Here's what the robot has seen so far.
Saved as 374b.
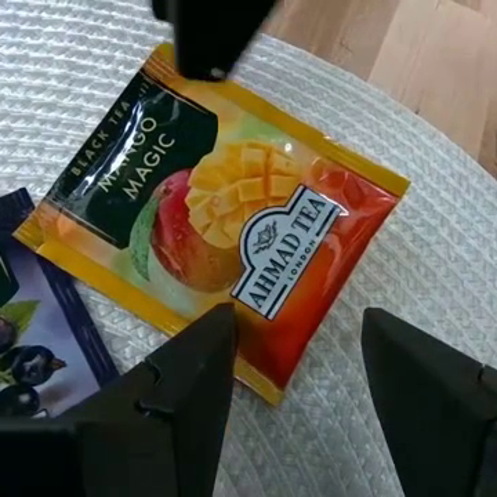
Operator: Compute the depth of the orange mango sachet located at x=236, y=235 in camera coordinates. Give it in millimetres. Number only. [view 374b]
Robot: 104
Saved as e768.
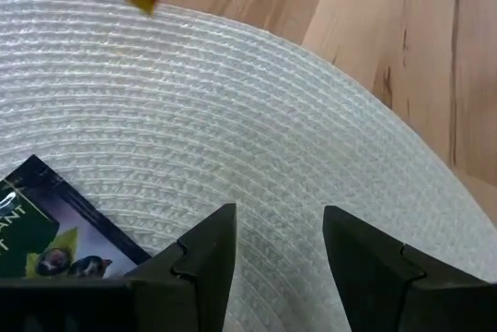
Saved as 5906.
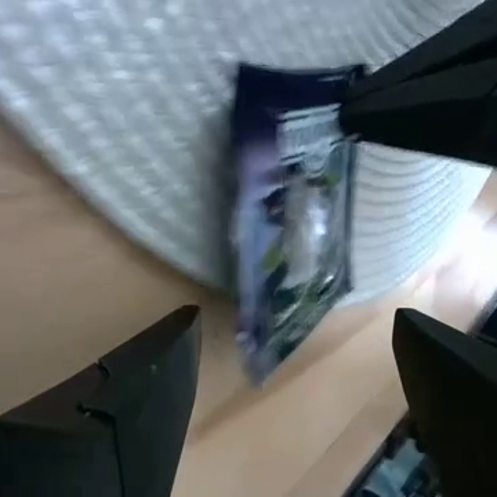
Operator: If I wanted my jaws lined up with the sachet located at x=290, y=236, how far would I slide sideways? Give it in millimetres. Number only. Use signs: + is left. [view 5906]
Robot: 3
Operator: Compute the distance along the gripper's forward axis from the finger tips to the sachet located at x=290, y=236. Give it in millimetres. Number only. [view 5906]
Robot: 21
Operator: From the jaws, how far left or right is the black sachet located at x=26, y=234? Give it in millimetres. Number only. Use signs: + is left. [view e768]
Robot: 87
